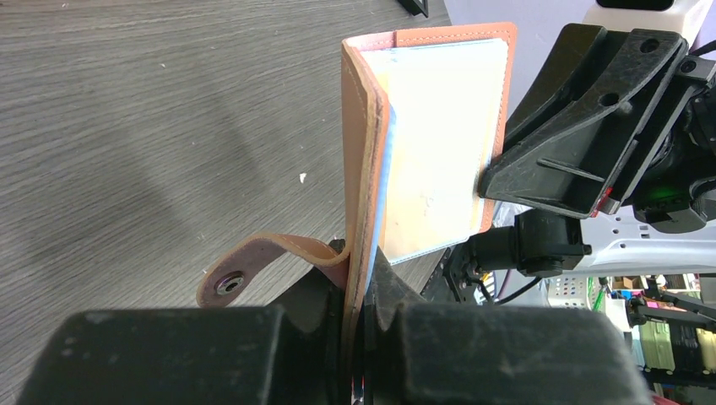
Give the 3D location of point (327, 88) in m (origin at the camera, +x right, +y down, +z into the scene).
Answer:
(-0.031, -0.115, 0.363)

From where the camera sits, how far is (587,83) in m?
0.205

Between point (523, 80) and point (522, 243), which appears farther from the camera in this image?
point (523, 80)

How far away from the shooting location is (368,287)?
93 mm

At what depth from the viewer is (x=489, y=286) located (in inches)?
21.63

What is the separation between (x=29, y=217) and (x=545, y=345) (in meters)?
0.223

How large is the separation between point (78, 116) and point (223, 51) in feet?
0.379

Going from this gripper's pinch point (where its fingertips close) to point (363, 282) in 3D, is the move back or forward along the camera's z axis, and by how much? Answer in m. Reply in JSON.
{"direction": "back", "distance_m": 0.064}

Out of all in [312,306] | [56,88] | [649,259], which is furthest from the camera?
[649,259]

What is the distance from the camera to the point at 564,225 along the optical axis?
460 millimetres

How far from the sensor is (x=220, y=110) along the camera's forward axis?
264 millimetres

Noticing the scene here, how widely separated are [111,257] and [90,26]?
5.21 inches

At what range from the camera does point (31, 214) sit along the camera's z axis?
0.568 ft

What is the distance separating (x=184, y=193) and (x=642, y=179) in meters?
0.318

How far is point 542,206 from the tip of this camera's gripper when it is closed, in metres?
0.112

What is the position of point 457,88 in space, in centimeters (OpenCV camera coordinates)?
(4.0, -4.7, 14.9)

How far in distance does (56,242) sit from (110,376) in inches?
7.73

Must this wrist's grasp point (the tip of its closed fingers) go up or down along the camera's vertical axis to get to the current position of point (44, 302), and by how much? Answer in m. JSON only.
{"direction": "down", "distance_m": 0.029}

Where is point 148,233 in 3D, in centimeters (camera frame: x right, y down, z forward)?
(-12.3, 1.7, 21.2)

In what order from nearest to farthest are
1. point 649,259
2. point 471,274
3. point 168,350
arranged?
point 168,350, point 649,259, point 471,274

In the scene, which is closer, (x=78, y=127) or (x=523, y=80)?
(x=78, y=127)

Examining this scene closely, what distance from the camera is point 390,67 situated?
0.130 metres

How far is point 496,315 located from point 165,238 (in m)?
0.226

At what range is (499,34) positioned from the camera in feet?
0.490

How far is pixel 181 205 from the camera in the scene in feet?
0.756

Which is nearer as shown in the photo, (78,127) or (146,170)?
(78,127)

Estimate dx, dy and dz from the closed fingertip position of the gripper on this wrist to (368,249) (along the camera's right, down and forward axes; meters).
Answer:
(0.006, -0.008, -0.066)
